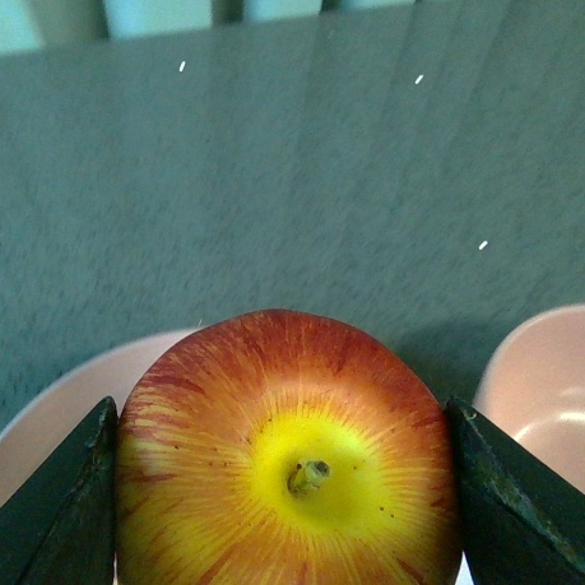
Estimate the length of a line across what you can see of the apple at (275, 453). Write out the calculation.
Actual span ≈ 5.9 cm
Edges: (117, 453), (451, 453)
Span in the image = 451 - 117 = 334 px
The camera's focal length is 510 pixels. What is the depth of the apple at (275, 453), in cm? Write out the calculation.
Distance from the camera = focal length × actual span / span in the image = 510 × 5.9 / 334 = 9.0 cm
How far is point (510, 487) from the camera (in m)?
0.075
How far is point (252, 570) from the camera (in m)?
0.074
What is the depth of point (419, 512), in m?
0.082
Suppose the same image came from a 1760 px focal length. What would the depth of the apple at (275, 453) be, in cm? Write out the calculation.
Distance from the camera = focal length × actual span / span in the image = 1760 × 5.9 / 334 = 31.1 cm
